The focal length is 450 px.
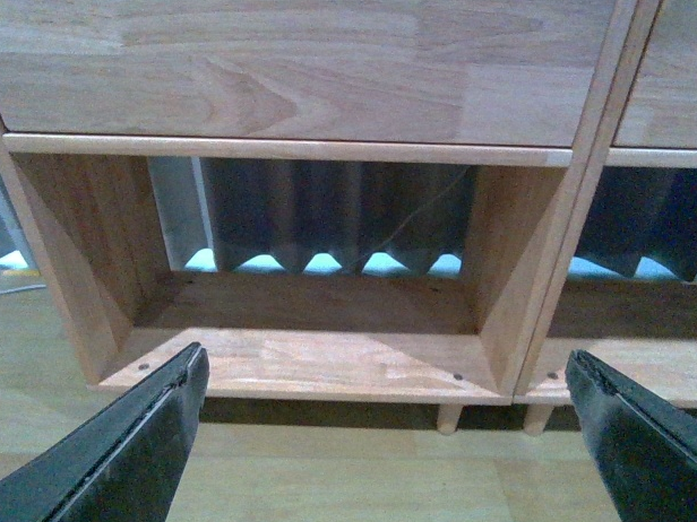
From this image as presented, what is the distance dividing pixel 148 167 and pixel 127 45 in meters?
0.44

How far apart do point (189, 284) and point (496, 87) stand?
2.137 feet

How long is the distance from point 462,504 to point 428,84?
22.32 inches

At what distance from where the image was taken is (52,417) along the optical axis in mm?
724

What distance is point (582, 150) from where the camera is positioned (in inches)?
16.70

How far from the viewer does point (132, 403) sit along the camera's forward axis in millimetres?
78

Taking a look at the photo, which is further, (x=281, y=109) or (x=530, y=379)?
(x=530, y=379)

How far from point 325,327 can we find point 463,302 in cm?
25.6

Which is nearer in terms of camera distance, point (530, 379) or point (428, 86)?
point (428, 86)

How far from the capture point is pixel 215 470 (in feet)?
2.20

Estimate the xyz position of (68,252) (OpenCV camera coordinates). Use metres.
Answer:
(-0.340, -0.010, 0.542)

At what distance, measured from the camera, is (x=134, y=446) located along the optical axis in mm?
72

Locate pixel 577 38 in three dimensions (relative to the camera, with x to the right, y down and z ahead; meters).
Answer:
(0.189, -0.183, 0.373)

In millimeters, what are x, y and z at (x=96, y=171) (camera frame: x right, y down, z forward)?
(-330, -118, 588)

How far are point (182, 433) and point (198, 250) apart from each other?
837mm

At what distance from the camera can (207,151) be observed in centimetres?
42.9

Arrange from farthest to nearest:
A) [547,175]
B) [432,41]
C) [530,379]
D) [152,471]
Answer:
[530,379]
[547,175]
[432,41]
[152,471]

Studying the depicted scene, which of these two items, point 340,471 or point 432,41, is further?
point 340,471

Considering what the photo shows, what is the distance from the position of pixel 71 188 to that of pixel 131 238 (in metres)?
0.19

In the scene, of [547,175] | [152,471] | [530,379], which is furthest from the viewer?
[530,379]

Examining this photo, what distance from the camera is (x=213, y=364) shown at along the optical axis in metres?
0.67

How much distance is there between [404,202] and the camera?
84.1 centimetres

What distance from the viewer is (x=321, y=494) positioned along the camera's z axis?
0.65 metres
